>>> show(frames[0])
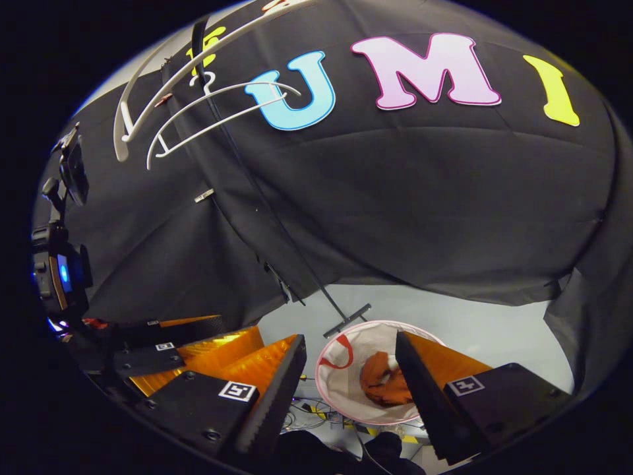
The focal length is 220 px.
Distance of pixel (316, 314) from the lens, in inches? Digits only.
45.6
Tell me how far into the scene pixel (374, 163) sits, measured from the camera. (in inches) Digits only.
24.5
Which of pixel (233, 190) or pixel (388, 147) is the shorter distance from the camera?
pixel (388, 147)
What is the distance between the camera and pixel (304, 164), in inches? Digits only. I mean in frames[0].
28.9
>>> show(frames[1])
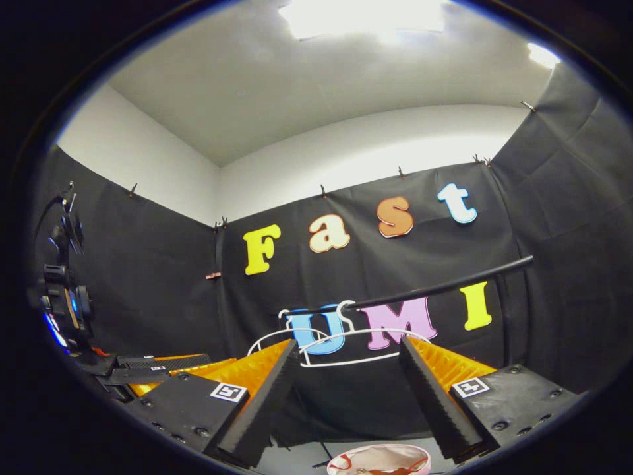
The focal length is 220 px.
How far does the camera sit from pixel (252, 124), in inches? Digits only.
78.4
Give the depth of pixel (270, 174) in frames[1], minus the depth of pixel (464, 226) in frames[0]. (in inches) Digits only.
54.6
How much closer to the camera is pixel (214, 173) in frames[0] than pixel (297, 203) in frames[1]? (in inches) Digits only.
20.3
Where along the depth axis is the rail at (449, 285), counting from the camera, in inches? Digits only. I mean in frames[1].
11.9
